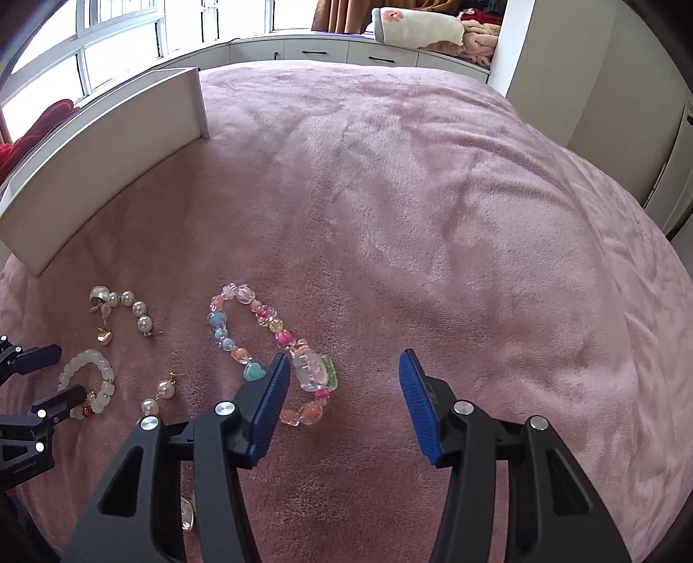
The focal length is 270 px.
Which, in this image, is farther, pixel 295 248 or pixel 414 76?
pixel 414 76

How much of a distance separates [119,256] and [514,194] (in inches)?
13.25

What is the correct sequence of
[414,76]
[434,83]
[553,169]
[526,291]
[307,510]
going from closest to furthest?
[307,510] → [526,291] → [553,169] → [434,83] → [414,76]

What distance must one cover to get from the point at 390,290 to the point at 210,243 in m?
0.132

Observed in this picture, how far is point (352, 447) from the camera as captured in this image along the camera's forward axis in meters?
0.113

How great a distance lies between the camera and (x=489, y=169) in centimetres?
19.4

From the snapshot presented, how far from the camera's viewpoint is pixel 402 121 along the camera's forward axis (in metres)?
0.257

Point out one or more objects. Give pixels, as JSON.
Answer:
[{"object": "multicoloured bead bracelet", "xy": [260, 329]}]

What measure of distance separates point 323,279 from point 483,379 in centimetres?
11.1

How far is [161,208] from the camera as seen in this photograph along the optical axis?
0.192 meters

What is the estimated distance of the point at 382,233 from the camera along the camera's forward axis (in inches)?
7.06

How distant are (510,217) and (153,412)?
275mm

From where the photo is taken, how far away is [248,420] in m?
0.071

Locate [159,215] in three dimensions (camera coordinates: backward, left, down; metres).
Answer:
(-0.188, 0.167, -0.064)

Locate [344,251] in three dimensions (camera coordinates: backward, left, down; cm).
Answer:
(-17.3, 0.1, -2.4)

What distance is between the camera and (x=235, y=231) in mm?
181

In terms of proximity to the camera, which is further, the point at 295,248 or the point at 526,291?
the point at 295,248

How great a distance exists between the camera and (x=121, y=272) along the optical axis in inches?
6.22
